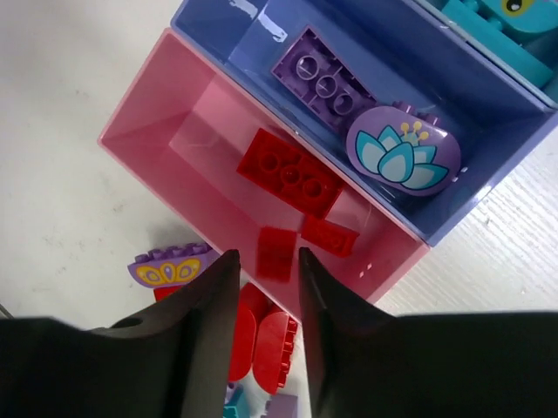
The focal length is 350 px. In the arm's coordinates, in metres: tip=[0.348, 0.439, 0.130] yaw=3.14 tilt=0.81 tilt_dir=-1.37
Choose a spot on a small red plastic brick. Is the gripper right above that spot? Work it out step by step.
Small red plastic brick: at (332, 237)
Where the gripper would land: (300, 229)
Offset right in the image ≈ 0.021 m
Offset up in the image ≈ -0.004 m
Image right, in the arm's axes = (cos(yaw), sin(yaw)) = (cos(3.14), sin(3.14)) = (-1.000, 0.002)
Image up, in the arm's axes = (-sin(yaw), cos(yaw)) = (-0.002, -1.000)
Move = offset right × image right + offset up × image up = 0.021 × (-1.000, 0.002) + (-0.004) × (-0.002, -1.000) = (-0.021, 0.004) m
Target = tip + move = (0.348, 0.439) + (-0.021, 0.004) = (0.327, 0.443) m
Distance to move = √((-0.021)² + 0.004²) = 0.021 m
Lined up (within 0.02 m)? 0.021 ≥ 0.02, so no
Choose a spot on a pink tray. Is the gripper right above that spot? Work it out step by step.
Pink tray: at (183, 126)
Where the gripper would land: (300, 229)
Offset right in the image ≈ -0.084 m
Offset up in the image ≈ 0.073 m
Image right, in the arm's axes = (cos(yaw), sin(yaw)) = (cos(3.14), sin(3.14)) = (-1.000, 0.002)
Image up, in the arm's axes = (-sin(yaw), cos(yaw)) = (-0.002, -1.000)
Move = offset right × image right + offset up × image up = -0.084 × (-1.000, 0.002) + 0.073 × (-0.002, -1.000) = (0.084, -0.073) m
Target = tip + move = (0.348, 0.439) + (0.084, -0.073) = (0.432, 0.366) m
Distance to move = √(0.084² + (-0.073)²) = 0.111 m
Lined up (within 0.02 m)? 0.111 ≥ 0.02, so no
